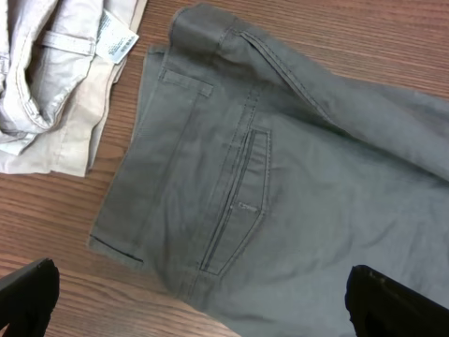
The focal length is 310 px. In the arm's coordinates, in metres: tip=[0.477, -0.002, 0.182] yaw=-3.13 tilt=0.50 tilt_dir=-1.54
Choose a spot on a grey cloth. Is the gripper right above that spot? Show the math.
Grey cloth: at (303, 172)
Going straight down, the gripper lands at: (204, 215)
Error right in the picture ~ 0.090 m
Error up in the picture ~ 0.040 m
Picture right, in the arm's axes = (cos(yaw), sin(yaw)) = (cos(-3.13), sin(-3.13)) = (-1.000, -0.012)
Picture up, in the arm's axes = (-sin(yaw), cos(yaw)) = (0.012, -1.000)
Move = error right * picture right + error up * picture up = 0.090 * (-1.000, -0.012) + 0.040 * (0.012, -1.000) = (-0.090, -0.041) m
New position = tip + move = (0.477, -0.002) + (-0.090, -0.041) = (0.387, -0.043) m
Length of the move = sqrt((-0.090)**2 + (-0.041)**2) = 0.099 m
Lined up (within 0.02 m)? 0.099 >= 0.02, so no
